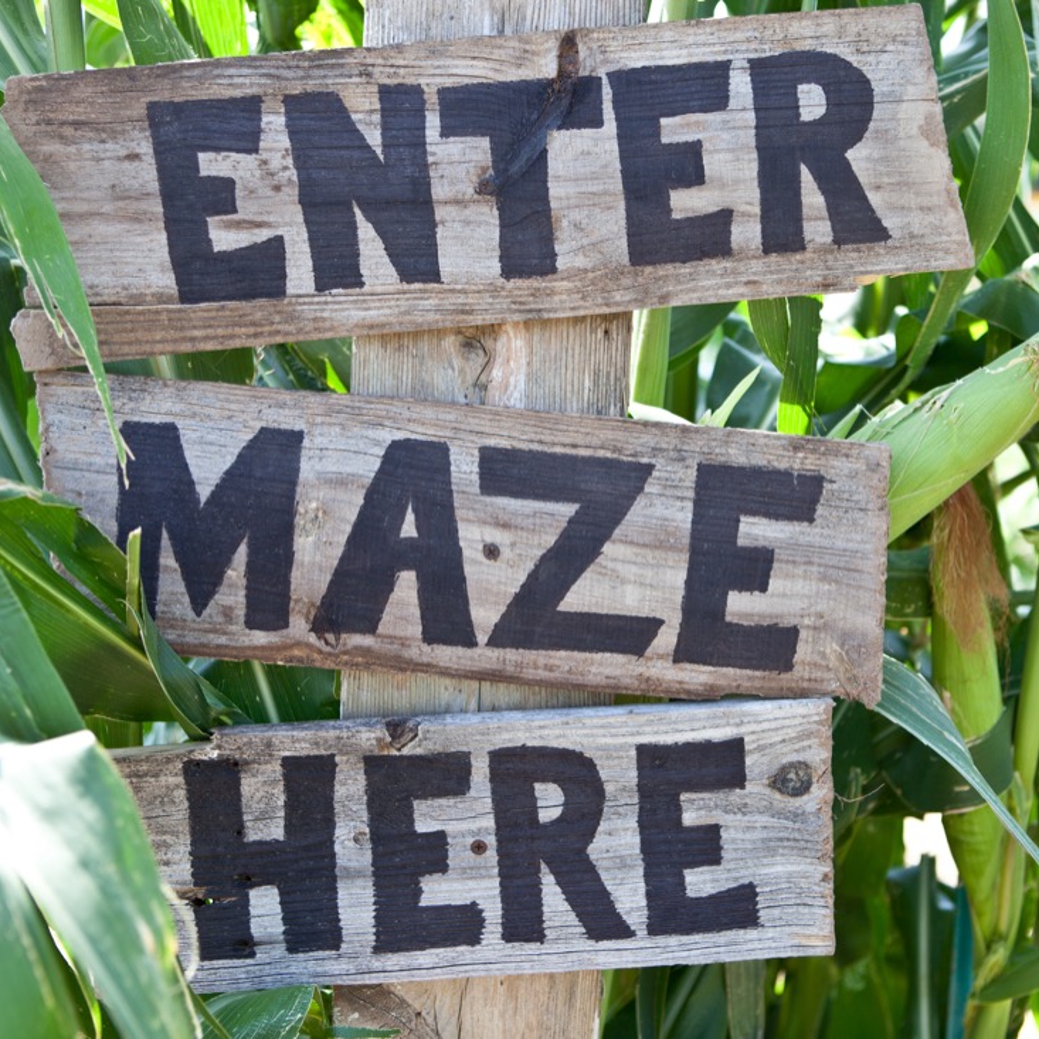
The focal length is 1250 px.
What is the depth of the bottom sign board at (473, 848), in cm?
63.3
